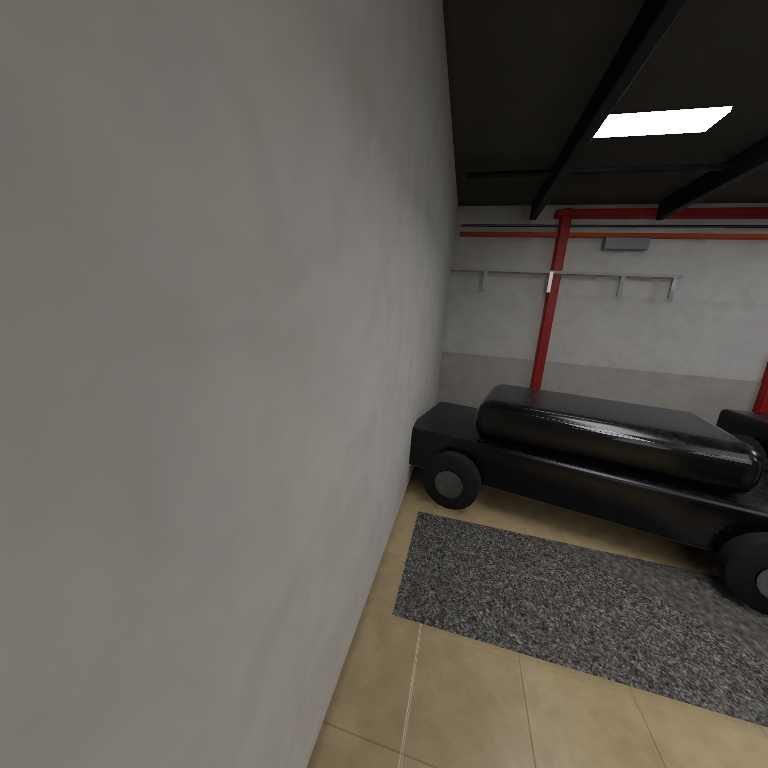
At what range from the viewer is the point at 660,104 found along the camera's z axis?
10.196 feet

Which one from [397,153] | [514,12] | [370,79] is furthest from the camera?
[514,12]

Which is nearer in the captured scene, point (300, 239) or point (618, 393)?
point (300, 239)

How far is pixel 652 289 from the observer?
5760 millimetres

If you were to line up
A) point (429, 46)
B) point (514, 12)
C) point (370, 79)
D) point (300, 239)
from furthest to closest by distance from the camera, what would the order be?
point (514, 12) → point (429, 46) → point (370, 79) → point (300, 239)

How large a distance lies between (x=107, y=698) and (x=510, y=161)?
578.8 cm

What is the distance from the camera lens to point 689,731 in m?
1.602

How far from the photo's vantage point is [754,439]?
13.422 ft

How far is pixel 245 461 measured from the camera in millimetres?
707

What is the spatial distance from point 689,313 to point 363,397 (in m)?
7.173

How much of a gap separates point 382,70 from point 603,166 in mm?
4738

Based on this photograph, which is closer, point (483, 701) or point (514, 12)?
point (483, 701)

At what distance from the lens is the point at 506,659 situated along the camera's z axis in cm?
188.2

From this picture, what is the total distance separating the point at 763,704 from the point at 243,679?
283.9 cm

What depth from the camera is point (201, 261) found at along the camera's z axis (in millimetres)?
528

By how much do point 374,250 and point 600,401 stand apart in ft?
11.075

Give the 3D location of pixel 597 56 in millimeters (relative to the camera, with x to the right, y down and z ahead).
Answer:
(1788, -2742, 2611)

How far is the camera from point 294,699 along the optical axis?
1.153 m

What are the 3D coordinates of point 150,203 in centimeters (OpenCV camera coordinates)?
(-32.5, -25.2, 43.5)

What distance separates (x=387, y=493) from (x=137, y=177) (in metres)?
2.414

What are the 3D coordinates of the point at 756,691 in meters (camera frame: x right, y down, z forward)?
(2.151, 1.776, 1.801)

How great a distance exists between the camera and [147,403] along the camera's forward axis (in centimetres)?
46.6

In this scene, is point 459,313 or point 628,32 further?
point 459,313
